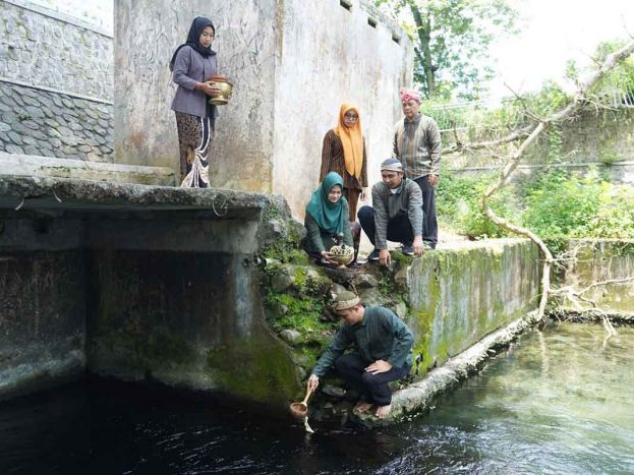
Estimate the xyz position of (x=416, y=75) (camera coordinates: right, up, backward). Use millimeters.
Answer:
(4686, 7599, -27038)

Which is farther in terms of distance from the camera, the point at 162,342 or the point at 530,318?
the point at 530,318

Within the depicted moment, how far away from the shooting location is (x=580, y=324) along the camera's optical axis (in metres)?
11.6

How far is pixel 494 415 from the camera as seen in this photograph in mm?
6157

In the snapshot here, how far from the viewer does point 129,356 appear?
700 centimetres

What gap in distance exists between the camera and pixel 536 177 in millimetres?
16690

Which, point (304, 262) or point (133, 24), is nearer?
point (304, 262)

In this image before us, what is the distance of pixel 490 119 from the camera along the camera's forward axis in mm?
17580

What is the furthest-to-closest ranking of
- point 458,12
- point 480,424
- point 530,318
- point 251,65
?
point 458,12 > point 530,318 > point 251,65 > point 480,424

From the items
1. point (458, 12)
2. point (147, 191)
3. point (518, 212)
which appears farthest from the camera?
point (458, 12)

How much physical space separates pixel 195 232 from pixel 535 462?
4.09 meters

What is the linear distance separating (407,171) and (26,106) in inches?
377

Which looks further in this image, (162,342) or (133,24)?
(133,24)

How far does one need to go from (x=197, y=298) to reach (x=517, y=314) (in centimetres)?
720

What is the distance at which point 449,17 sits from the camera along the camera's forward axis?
24.7m

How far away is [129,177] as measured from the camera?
7010 millimetres

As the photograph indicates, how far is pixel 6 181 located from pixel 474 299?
22.4 feet

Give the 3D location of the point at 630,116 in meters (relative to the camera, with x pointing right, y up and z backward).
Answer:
(8.54, 3.30, -15.53)

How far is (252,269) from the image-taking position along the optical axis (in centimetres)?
598

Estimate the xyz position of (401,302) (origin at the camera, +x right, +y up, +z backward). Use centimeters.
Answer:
(94, -72, -640)

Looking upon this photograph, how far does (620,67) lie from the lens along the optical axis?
49.0 ft

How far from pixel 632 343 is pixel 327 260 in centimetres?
666

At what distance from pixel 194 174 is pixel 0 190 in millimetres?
2730
